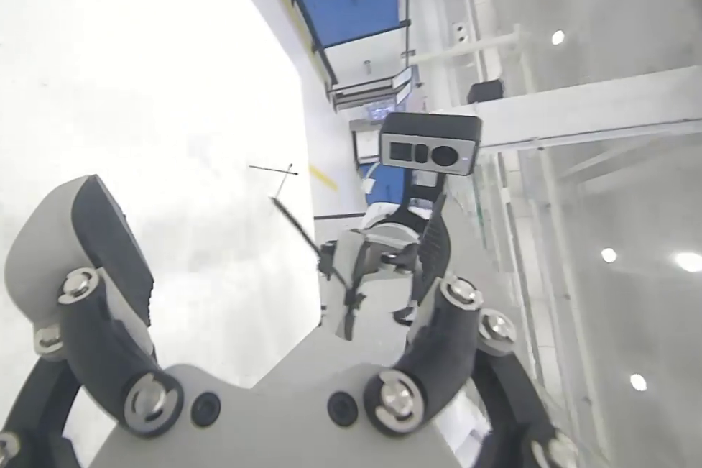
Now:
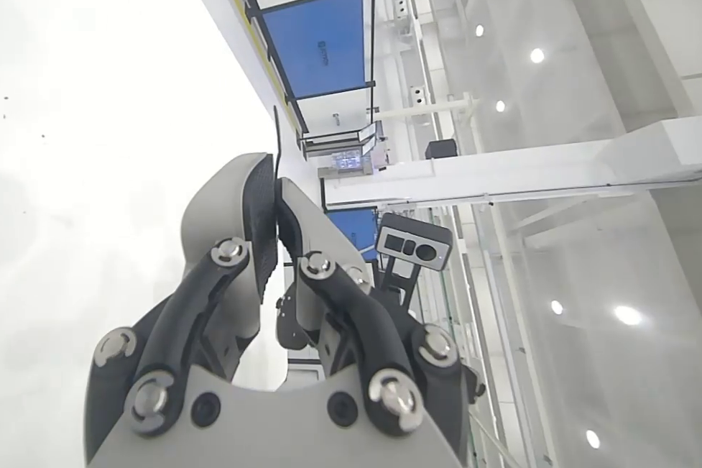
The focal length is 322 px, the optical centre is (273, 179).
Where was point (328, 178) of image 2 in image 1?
[360, 131]
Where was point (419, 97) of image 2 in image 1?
[461, 34]
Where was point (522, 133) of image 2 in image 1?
[584, 67]
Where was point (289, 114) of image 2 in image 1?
[317, 65]
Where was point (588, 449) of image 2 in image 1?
[632, 392]
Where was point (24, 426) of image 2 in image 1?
hidden
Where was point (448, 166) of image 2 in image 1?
[493, 109]
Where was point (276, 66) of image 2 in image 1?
[301, 12]
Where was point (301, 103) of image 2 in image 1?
[329, 51]
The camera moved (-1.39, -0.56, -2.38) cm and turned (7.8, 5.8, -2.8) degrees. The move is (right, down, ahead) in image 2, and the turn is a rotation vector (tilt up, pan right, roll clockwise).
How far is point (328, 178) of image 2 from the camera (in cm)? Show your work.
Match in image 1: (360, 131)
Lens distortion: small
Corrected for the turn = (360, 131) rotated by (-7.8, -5.8, 2.8) degrees = (326, 179)
Parallax in x = 326 - 328 = -2 px, too small to triangulate
Depth by eye ≈ 375.8 cm
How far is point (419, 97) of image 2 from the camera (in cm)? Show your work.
Match in image 1: (461, 34)
Lens distortion: small
Corrected for the turn = (461, 34) rotated by (-7.8, -5.8, 2.8) degrees = (417, 97)
Parallax in x = 417 - 419 = -2 px, too small to triangulate
Depth by eye ≈ 436.1 cm
